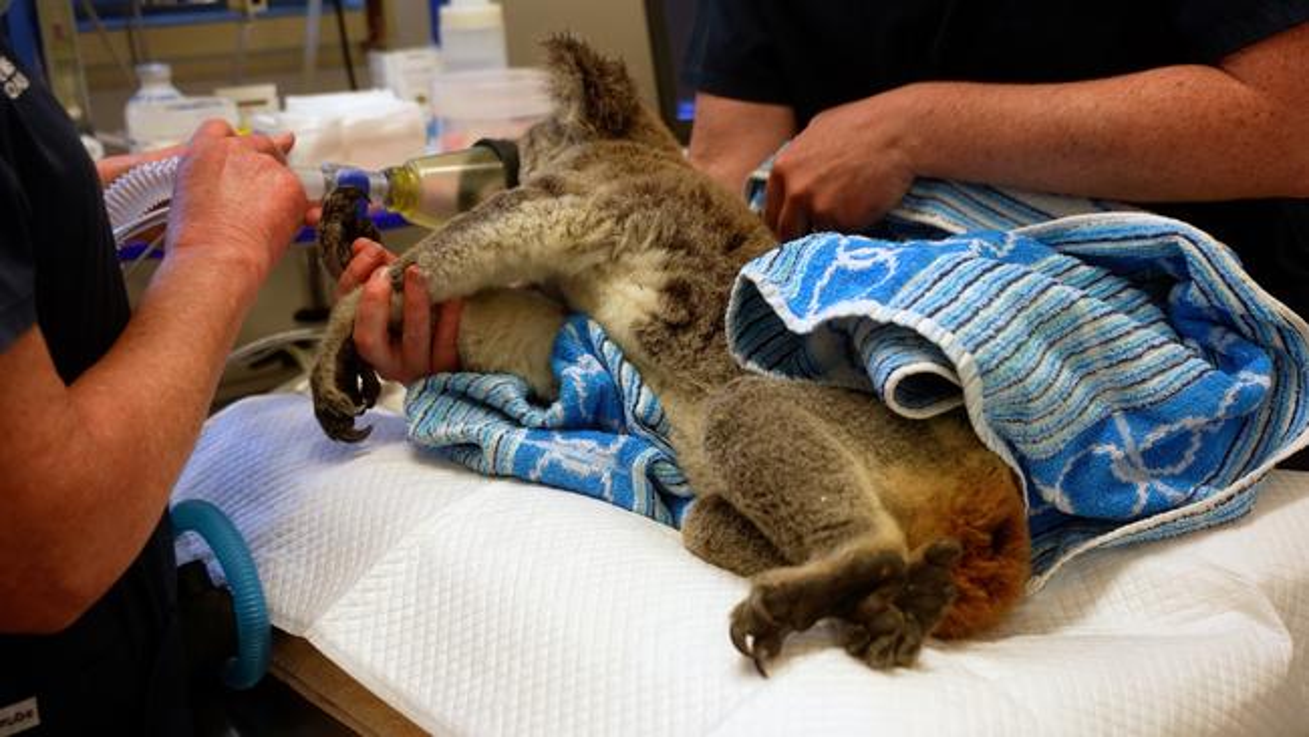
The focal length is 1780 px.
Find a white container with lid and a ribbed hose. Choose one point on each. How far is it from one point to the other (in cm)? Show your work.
White container with lid: at (488, 105), depth ≈ 235.0 cm
Ribbed hose: at (238, 584), depth ≈ 143.5 cm
Offset in the image plane ≈ 53.3 cm
Depth offset = 235.0 - 143.5 = 91.5 cm
Distance = sqrt(offset in the image plane^2 + depth offset^2) = sqrt(53.3^2 + 91.5^2) = 105.9 cm
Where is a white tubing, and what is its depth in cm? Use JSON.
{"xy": [139, 192], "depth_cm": 155.8}
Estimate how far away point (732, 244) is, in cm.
159.0
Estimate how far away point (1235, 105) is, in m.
1.465
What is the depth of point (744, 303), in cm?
144.2
